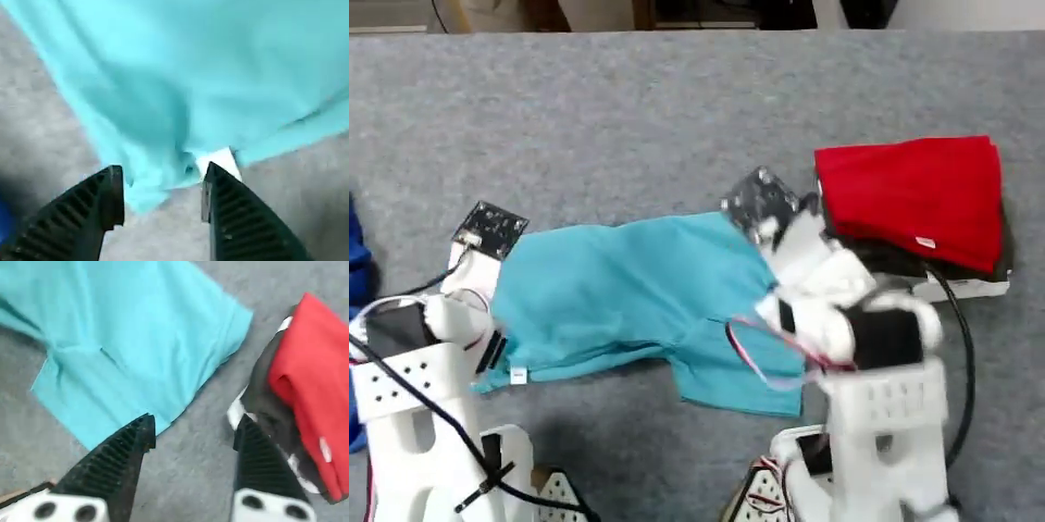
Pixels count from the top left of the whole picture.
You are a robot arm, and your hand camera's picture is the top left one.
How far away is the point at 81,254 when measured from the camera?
9.3cm

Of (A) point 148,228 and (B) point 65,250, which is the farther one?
(A) point 148,228

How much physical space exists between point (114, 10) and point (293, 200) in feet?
0.373

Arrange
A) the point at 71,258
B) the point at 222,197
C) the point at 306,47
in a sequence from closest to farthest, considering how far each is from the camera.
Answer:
the point at 71,258 → the point at 222,197 → the point at 306,47

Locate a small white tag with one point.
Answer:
[220, 161]

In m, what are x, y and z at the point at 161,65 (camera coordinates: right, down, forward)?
(-0.005, -0.029, 0.176)

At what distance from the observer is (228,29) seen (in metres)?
0.170

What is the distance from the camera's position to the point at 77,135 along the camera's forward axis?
0.186 meters

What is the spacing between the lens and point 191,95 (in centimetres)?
17.9

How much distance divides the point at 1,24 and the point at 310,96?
0.453 ft

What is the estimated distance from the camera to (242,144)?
7.18 inches

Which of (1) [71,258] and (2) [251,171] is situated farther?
(2) [251,171]

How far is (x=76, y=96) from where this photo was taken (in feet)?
0.587

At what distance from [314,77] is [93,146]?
0.101m

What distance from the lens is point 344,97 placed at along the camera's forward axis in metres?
0.172

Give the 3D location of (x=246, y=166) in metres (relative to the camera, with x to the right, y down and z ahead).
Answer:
(0.032, 0.016, 0.182)

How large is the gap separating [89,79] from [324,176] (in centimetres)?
11.0

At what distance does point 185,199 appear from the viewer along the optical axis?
19.0 centimetres
